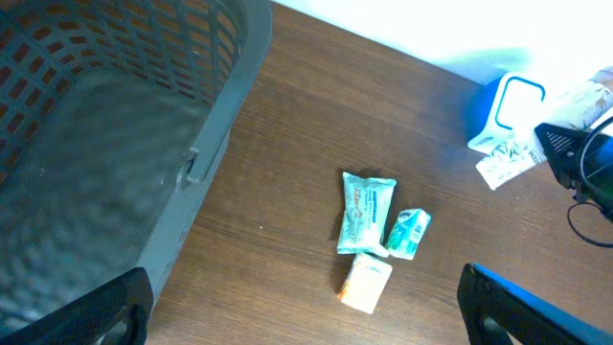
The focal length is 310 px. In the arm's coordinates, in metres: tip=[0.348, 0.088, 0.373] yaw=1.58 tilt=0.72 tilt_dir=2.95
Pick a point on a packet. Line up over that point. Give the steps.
Packet: at (369, 192)
Going straight down, the gripper lands at: (260, 258)
Error right in the image ~ 0.164 m
Error up in the image ~ 0.103 m
Image right, in the arm's axes = (cos(yaw), sin(yaw)) = (cos(1.58), sin(1.58)) = (-0.009, 1.000)
Image up, in the arm's axes = (-sin(yaw), cos(yaw)) = (-1.000, -0.009)
Move = error right * image right + error up * image up = 0.164 * (-0.009, 1.000) + 0.103 * (-1.000, -0.009) = (-0.104, 0.163) m
Goal = tip + move = (0.348, 0.088) + (-0.104, 0.163) = (0.244, 0.251) m
Length of the move = sqrt((-0.104)**2 + 0.163**2) = 0.193 m
Lined up already (within 0.02 m)? 0.193 >= 0.02, so no
